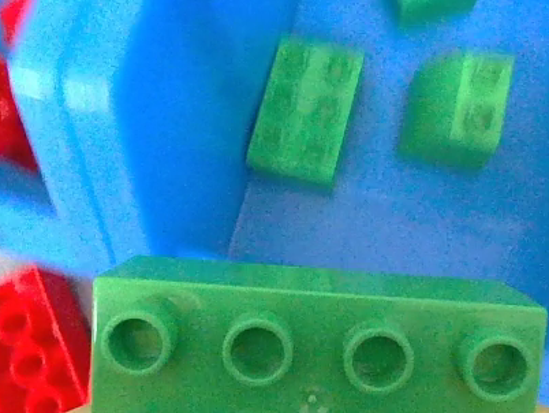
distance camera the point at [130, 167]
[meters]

The image puts the point at [130, 167] at a depth of 0.116 m.

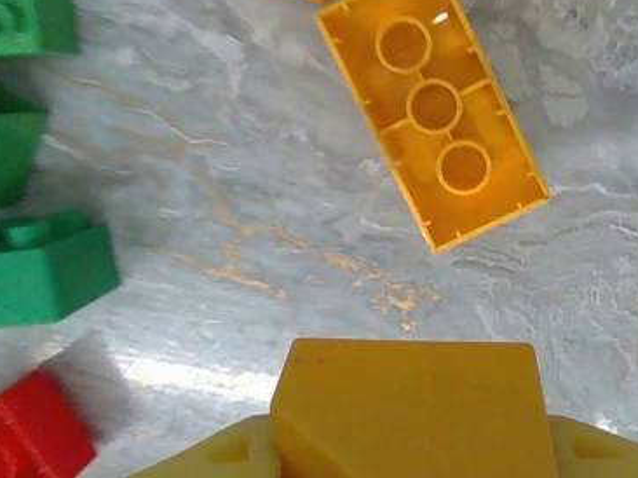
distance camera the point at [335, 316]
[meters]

The image puts the point at [335, 316] at a depth of 0.197 m.

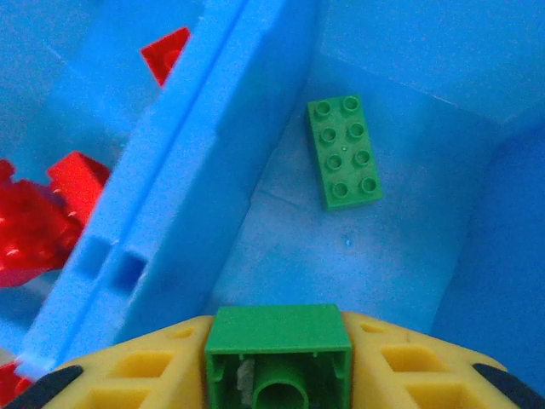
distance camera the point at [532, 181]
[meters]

The image puts the point at [532, 181] at a depth of 0.159 m.

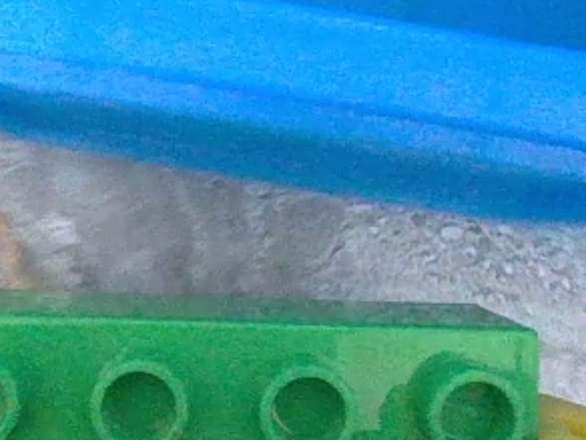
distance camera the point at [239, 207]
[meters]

The image puts the point at [239, 207] at a depth of 0.128 m.

